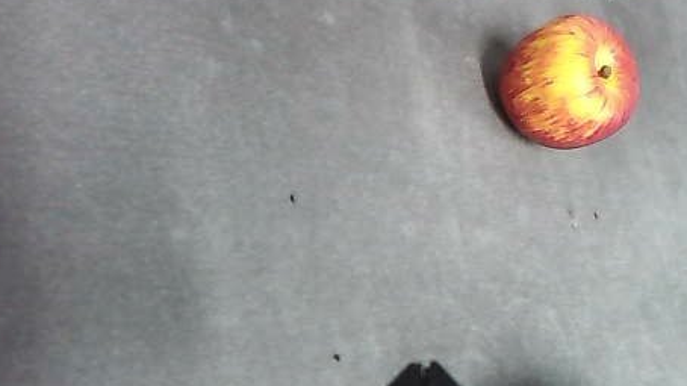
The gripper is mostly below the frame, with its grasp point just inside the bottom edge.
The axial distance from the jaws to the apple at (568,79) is 275 millimetres.
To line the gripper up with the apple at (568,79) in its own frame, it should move 81 millimetres right and 25 millimetres up.
